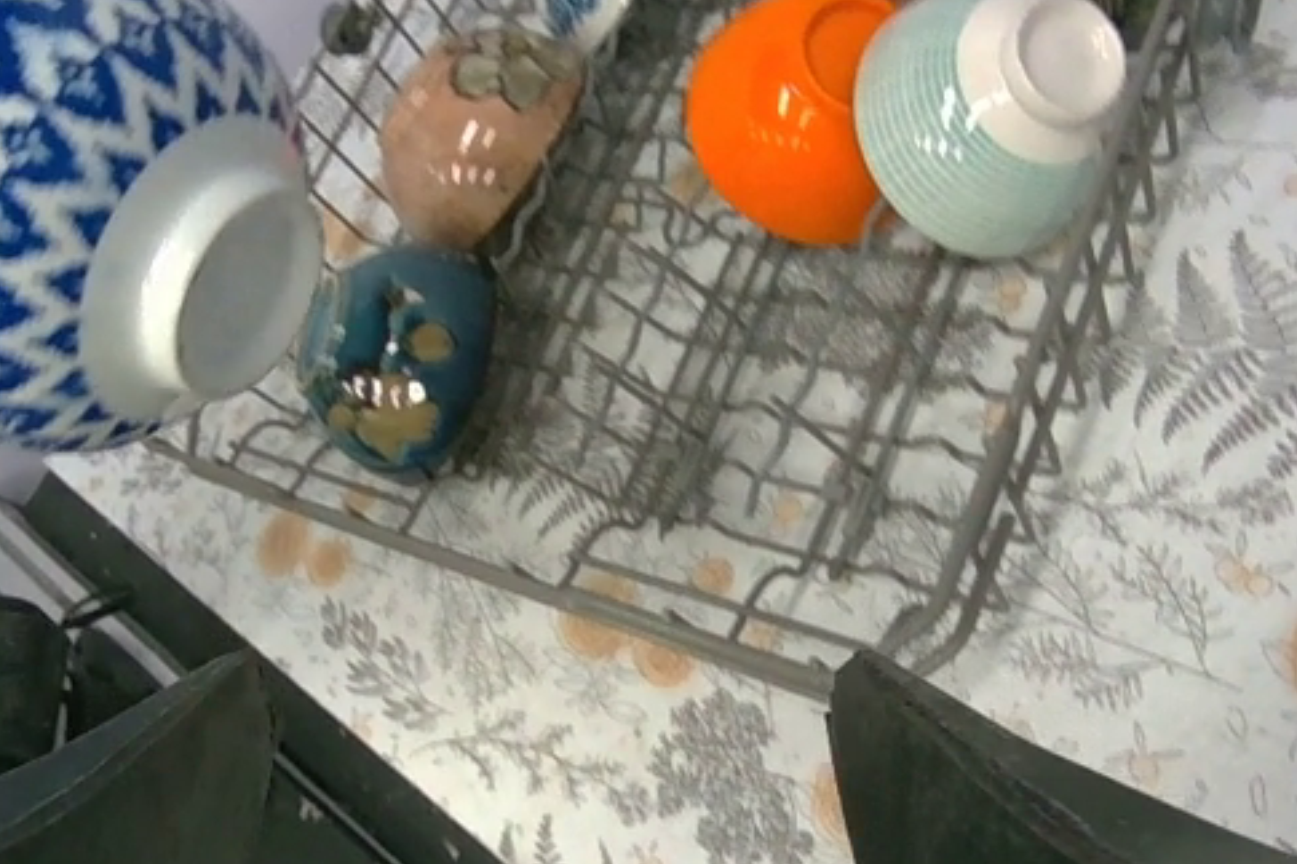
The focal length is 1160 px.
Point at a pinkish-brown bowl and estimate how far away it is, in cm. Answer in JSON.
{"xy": [477, 129], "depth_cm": 55.6}
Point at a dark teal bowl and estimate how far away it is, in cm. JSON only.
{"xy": [394, 359], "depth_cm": 52.5}
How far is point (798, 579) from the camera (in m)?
0.488
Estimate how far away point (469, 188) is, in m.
0.567
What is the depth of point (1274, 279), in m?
0.436
